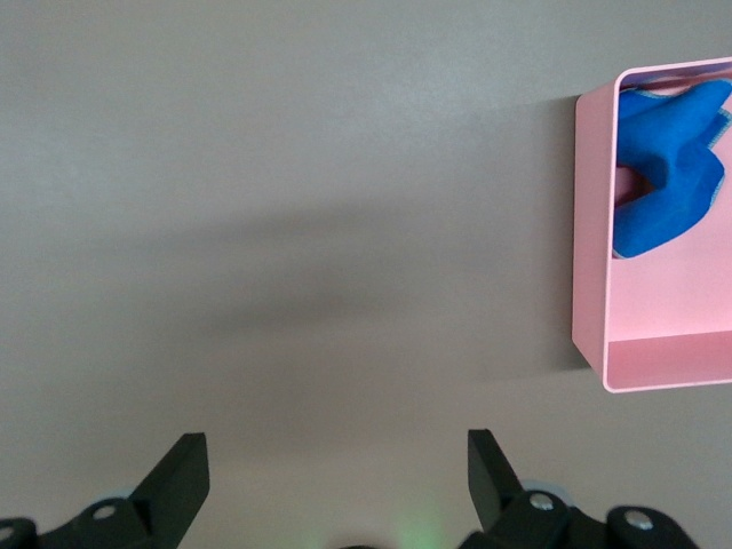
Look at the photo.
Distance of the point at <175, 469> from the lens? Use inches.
The camera is 4.9 inches from the point at <175, 469>.
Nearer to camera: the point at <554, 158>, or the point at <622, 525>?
Looks like the point at <622, 525>.
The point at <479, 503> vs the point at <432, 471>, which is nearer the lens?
The closer one is the point at <479, 503>.
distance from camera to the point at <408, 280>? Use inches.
That's 21.5 inches.
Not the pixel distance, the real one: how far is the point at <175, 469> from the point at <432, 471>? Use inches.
22.2 inches or so.
